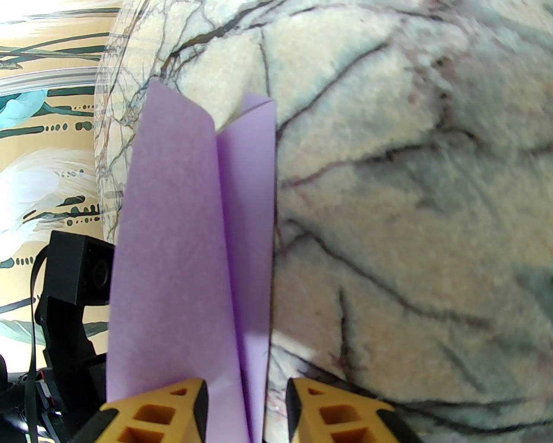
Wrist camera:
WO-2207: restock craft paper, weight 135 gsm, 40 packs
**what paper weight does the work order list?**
135 gsm

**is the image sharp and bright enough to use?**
Yes, it's bright and reasonably clear, with some softness and a washed-out patch at the left.

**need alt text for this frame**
A folded sheet of purple paper lies on a marble-patterned surface near a gripper's yellow and black fingertips.

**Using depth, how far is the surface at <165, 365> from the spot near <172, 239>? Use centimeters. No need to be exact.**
Just about 4cm.

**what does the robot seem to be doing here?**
Handling or folding paper

